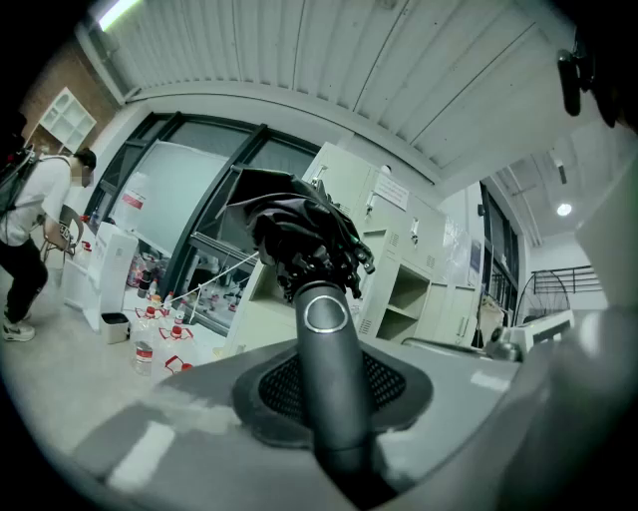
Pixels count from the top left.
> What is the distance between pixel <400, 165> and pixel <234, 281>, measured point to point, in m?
Looks like 2.220 m.
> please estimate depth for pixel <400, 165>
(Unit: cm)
133.9 cm from the camera.
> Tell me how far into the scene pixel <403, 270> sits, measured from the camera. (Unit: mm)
714 mm or so.
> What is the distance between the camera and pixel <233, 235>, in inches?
Estimated at 56.5 in.
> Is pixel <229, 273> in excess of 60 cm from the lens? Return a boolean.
True
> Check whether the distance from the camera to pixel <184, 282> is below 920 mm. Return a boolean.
False
